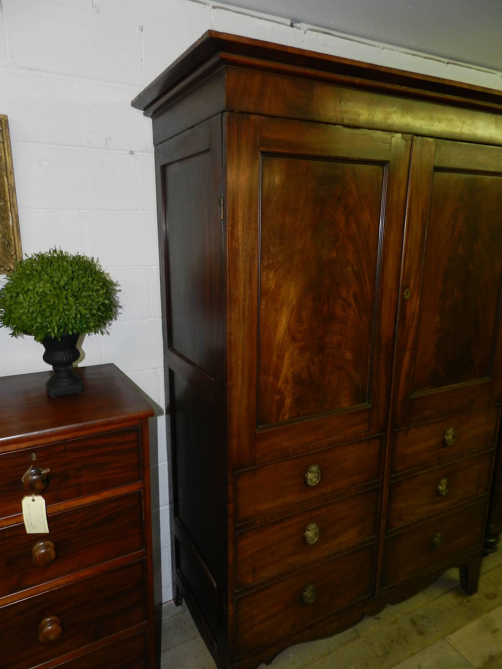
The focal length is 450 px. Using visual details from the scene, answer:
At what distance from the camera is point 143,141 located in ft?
4.81

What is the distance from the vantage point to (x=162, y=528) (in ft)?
5.78

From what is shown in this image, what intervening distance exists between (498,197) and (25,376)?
1.60m

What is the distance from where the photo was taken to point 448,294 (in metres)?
1.45

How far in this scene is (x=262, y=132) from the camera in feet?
3.43

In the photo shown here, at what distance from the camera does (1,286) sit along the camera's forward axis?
1.34 meters

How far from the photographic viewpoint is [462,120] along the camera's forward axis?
1.33 metres

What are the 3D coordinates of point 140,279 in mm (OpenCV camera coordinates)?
(-384, -193, 1552)

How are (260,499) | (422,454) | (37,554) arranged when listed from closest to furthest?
(37,554)
(260,499)
(422,454)

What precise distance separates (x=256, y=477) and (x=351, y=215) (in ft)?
2.52

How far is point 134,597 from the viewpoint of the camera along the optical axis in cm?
122

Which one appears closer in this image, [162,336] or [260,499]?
[260,499]

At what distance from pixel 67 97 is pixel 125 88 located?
18 centimetres

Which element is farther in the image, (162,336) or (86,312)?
(162,336)

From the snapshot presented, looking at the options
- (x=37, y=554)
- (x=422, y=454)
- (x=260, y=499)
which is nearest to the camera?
(x=37, y=554)

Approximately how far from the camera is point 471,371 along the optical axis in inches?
62.3

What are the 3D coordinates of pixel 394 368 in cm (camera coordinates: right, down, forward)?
(45, 11, 139)

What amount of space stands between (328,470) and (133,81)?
1361 millimetres

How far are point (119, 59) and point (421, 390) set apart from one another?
1429 mm

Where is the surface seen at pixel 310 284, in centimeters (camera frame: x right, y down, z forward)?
(16, -14, 121)

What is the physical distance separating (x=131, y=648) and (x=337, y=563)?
67cm

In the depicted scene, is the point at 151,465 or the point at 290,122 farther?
the point at 151,465

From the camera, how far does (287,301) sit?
1184 millimetres
